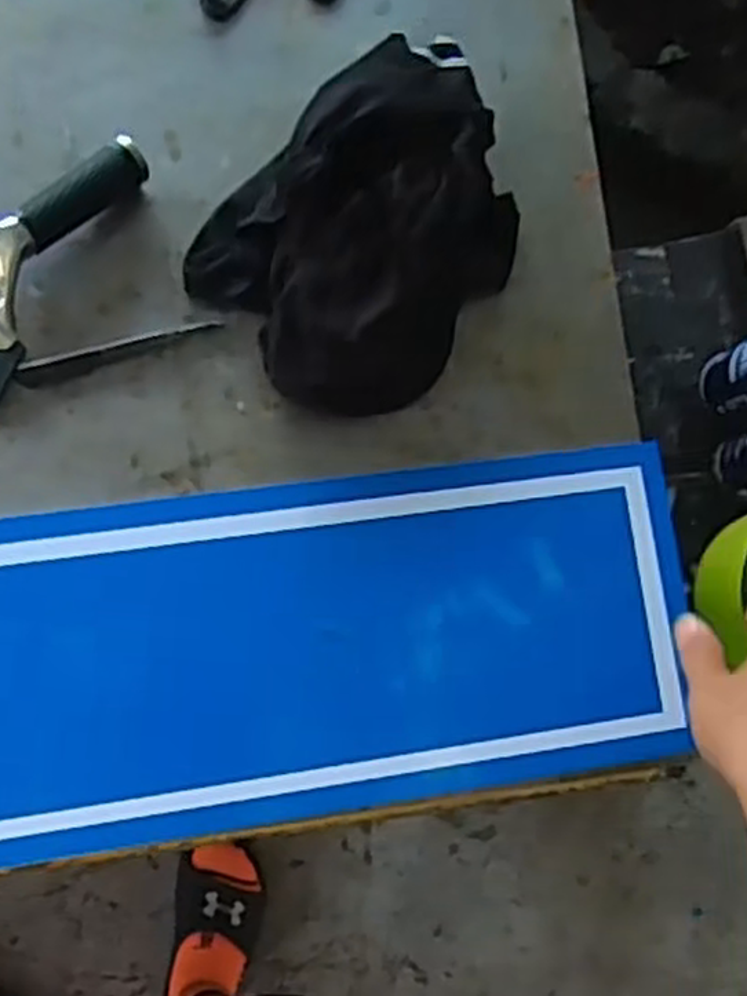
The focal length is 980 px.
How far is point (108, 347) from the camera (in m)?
0.603
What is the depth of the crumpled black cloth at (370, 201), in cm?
59.8
